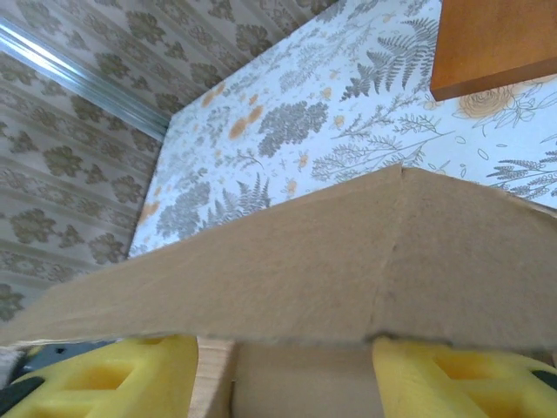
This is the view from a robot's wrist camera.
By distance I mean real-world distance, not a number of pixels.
straight-line distance the point at (240, 173) to the point at (541, 375):
18 in
Distance (the point at (143, 347), the point at (346, 13)):
20 in
camera-nearest of the point at (328, 22) and the point at (143, 347):
the point at (143, 347)
Euclidean distance the point at (328, 22) to the point at (273, 55):
4 in
